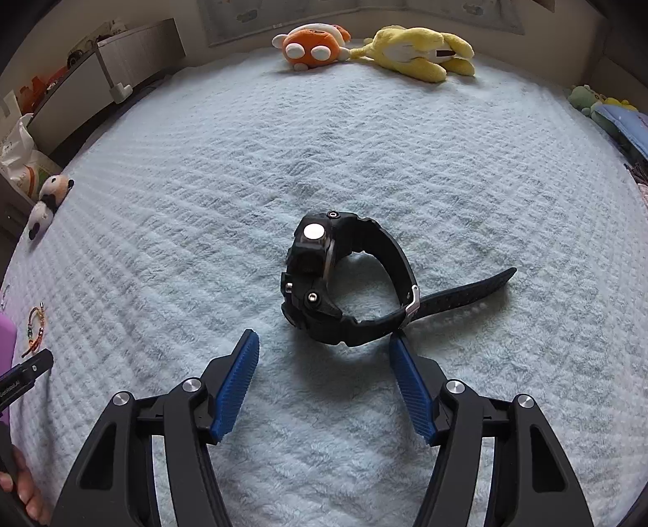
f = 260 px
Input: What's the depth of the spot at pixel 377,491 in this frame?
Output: around 7.9 centimeters
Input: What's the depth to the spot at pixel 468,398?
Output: around 6.5 centimeters
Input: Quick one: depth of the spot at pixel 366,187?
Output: around 18.2 centimeters
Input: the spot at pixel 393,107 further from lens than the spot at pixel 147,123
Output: no
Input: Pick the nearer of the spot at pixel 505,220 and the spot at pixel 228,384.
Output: the spot at pixel 228,384
